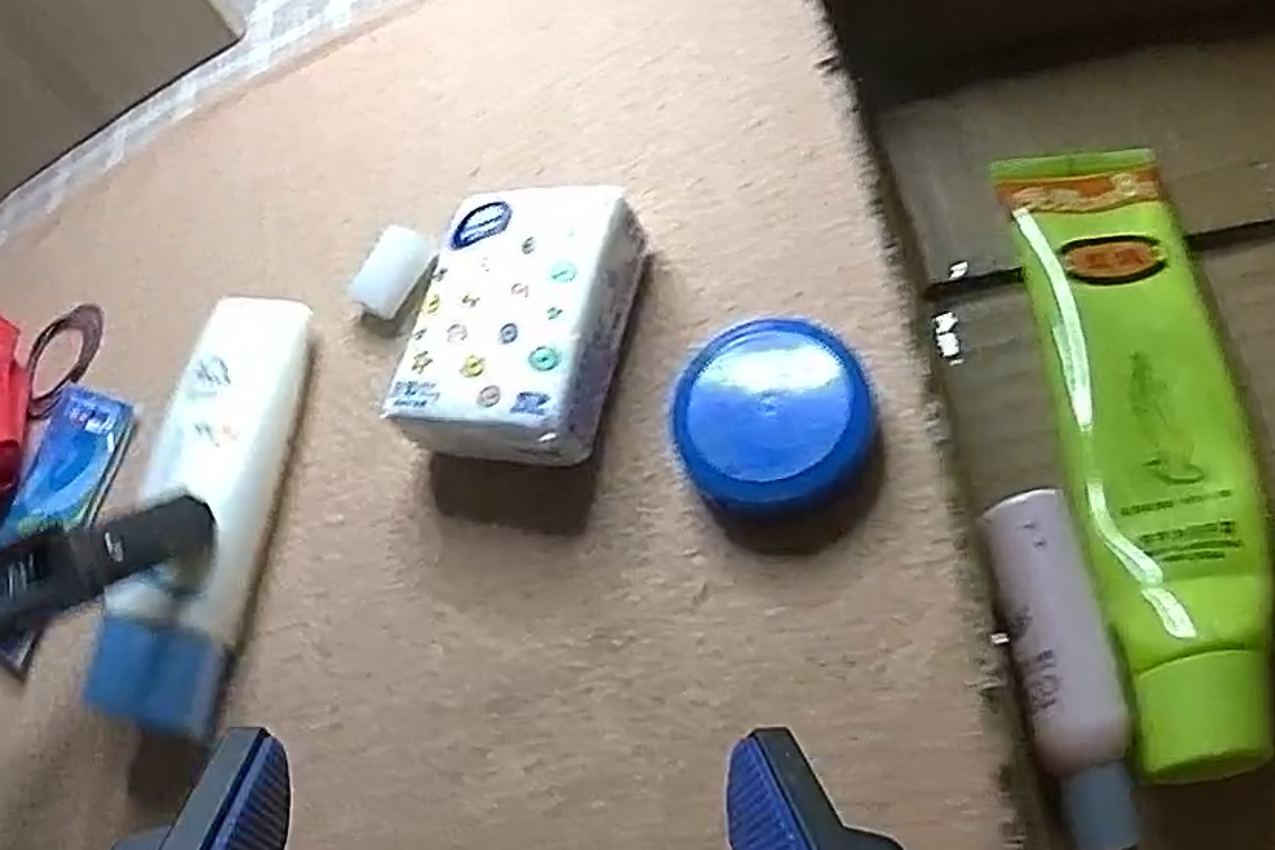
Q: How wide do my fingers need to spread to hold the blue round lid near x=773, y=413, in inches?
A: 1.9 inches.
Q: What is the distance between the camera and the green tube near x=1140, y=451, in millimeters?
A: 163 millimeters.
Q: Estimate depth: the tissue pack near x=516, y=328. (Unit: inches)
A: 9.5 inches.
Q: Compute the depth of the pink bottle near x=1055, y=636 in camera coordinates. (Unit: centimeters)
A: 15.5 centimeters.
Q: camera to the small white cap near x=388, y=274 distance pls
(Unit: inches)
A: 11.7 inches.
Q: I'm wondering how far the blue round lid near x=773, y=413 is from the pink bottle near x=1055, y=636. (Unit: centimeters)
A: 8.6 centimeters.
